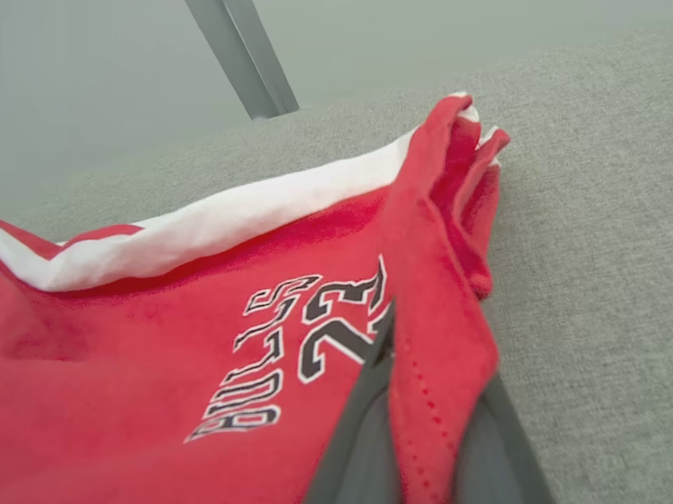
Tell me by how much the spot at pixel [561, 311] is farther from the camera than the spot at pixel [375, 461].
69 mm
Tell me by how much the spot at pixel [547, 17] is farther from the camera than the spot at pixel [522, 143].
299 mm
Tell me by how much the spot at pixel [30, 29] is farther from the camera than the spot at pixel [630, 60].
377 mm
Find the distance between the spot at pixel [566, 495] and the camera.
99 mm
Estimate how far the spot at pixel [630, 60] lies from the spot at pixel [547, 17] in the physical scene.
336 mm
